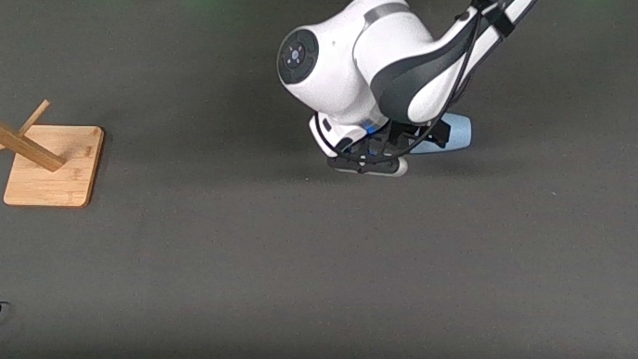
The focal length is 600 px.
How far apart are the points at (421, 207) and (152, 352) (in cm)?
51.5
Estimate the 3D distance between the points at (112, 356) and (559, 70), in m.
0.95
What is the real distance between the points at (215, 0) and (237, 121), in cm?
27.9
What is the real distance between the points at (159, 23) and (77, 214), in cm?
41.4
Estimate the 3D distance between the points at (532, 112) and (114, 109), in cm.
80.2
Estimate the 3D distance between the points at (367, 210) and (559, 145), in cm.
37.1
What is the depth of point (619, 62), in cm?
116.2
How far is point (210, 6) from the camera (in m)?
1.24
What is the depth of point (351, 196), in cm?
109.3
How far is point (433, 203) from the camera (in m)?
1.08
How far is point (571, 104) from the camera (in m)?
1.14
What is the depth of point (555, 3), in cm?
121.4
